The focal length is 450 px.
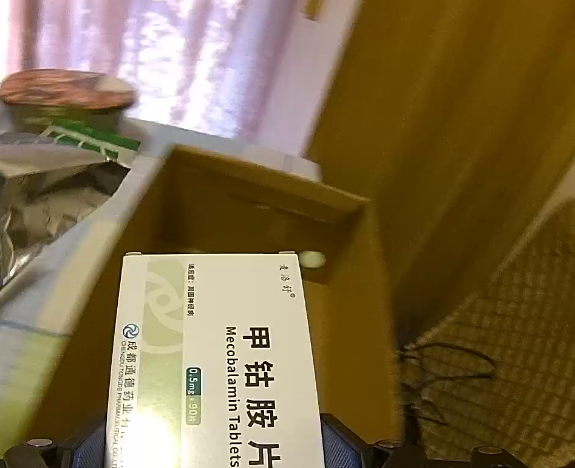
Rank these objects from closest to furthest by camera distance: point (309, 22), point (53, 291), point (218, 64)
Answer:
point (53, 291), point (309, 22), point (218, 64)

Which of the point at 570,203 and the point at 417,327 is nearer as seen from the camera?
the point at 570,203

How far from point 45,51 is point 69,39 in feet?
0.315

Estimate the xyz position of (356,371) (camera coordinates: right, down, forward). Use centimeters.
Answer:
(5.8, 11.0, 35.8)

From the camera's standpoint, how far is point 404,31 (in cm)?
64.6

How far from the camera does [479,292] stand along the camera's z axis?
851mm

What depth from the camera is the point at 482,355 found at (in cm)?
77.5

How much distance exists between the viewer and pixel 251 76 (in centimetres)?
151.4

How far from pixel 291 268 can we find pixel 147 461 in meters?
0.081

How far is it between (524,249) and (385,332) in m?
0.577

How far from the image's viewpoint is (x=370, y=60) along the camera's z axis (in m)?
0.676

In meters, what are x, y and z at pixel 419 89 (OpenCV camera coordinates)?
(0.220, -0.241, 0.703)

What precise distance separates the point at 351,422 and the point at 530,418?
456 mm

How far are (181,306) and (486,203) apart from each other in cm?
82.5

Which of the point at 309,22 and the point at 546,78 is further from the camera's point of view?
the point at 309,22

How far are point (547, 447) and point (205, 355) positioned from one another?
2.096 ft

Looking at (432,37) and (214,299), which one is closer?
(214,299)

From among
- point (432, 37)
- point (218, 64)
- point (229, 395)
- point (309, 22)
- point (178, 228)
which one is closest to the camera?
point (229, 395)

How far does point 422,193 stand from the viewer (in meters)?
0.829

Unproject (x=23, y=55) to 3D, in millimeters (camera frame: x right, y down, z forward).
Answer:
(-887, -681, 1332)

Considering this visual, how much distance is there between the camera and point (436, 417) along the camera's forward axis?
0.809 meters

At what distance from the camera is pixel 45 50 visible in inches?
53.56

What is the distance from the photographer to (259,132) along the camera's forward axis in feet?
5.352
